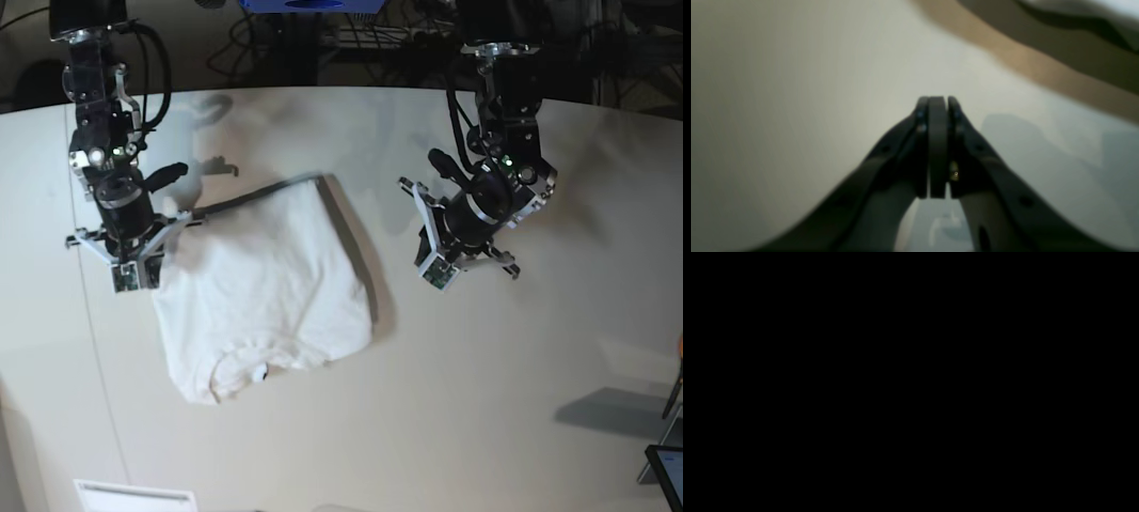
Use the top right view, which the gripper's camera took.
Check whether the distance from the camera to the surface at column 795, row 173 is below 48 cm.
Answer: Yes
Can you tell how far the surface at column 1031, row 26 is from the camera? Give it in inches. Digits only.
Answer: 6.1
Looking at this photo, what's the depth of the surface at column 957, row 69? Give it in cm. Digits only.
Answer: 17.2
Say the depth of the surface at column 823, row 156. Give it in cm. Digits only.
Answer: 20.9
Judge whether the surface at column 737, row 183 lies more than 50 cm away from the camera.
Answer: No
